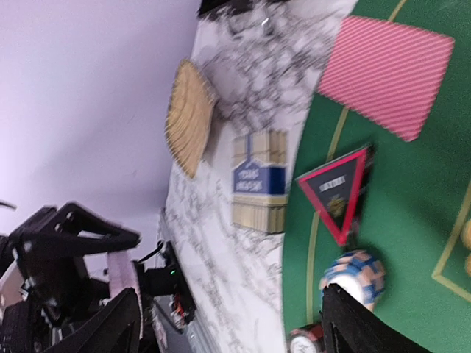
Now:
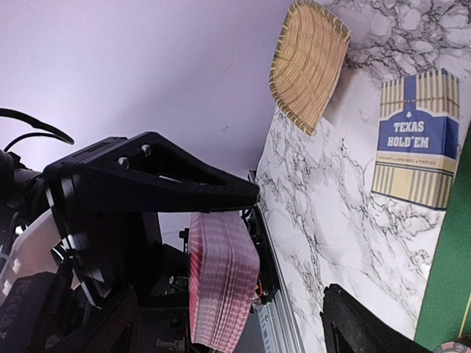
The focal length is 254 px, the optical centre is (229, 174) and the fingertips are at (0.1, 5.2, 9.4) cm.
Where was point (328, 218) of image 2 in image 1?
[215, 245]
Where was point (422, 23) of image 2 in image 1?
[266, 84]
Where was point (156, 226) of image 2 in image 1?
[83, 266]
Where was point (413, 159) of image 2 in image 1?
[253, 197]
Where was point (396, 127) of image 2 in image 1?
[242, 174]
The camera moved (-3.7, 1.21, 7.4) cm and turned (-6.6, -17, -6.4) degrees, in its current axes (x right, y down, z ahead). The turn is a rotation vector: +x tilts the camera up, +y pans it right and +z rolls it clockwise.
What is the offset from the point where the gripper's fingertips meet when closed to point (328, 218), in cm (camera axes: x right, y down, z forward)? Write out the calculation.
In image 1: (215, 245)
Lens distortion: too large to triangulate
Estimated depth ≈ 26.9 cm
Right of the camera ≈ 11.2 cm
Down from the camera ≈ 5.0 cm
From the fingertips = (right, down, depth) - fingertips = (11.2, 5.0, 26.9) - (0.1, 5.2, 9.4) = (11.1, -0.2, 17.5) cm
If I closed now, would that point be between the fingertips? no
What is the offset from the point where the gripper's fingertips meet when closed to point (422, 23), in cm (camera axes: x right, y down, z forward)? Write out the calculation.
In image 1: (266, 84)
Lens distortion: too large to triangulate
Estimated depth ≈ 13.7 cm
Right of the camera ≈ 15.6 cm
Down from the camera ≈ -12.2 cm
From the fingertips = (right, down, depth) - fingertips = (15.6, -12.2, 13.7) - (0.1, 5.2, 9.4) = (15.5, -17.4, 4.3) cm
If I closed now, would that point be between the fingertips? no
